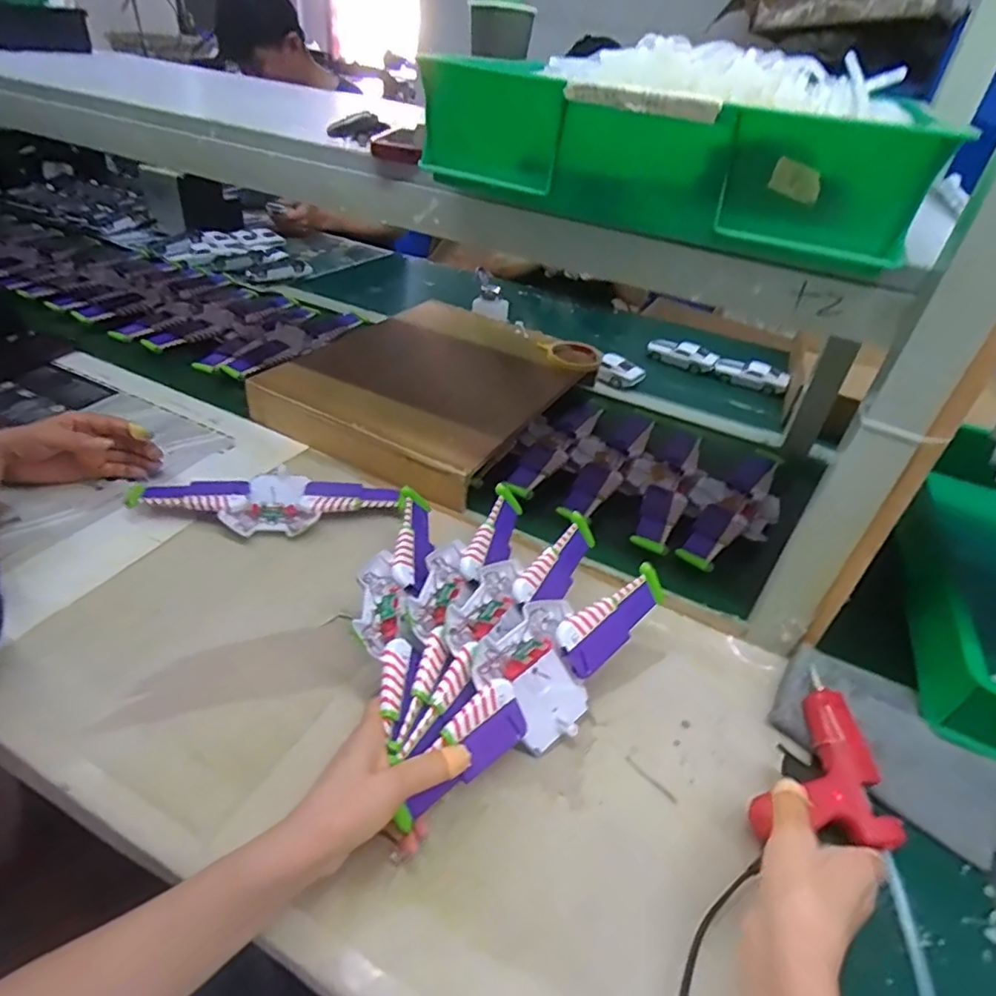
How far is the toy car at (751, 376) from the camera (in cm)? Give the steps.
Endpoints: (714, 364), (788, 385)
True size ≈ 14.1 cm
Apparent size = √((788 - 714)² + (385 - 364)²) = 77 px
Focal length ≈ 590 px
Distance = focal length · true size / apparent size = 590 · 14.1 / 77 = 108.0 cm
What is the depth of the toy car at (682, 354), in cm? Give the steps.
Endpoints: (648, 342), (715, 366)
True size ≈ 13.6 cm
Apparent size = √((715 - 648)² + (366 - 342)²) = 71 px
Distance = focal length · true size / apparent size = 590 · 13.6 / 71 = 113.0 cm
